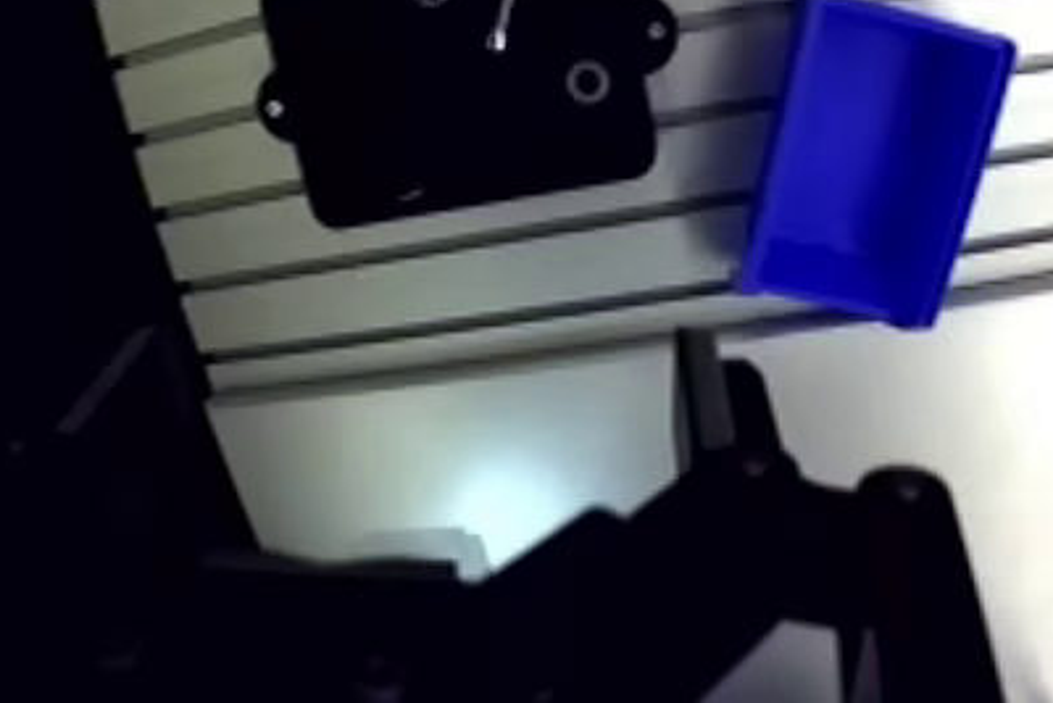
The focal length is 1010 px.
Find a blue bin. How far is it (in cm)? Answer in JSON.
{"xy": [896, 72], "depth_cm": 52.4}
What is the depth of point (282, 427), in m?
0.62
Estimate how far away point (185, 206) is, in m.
0.60
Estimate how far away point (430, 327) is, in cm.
60.5
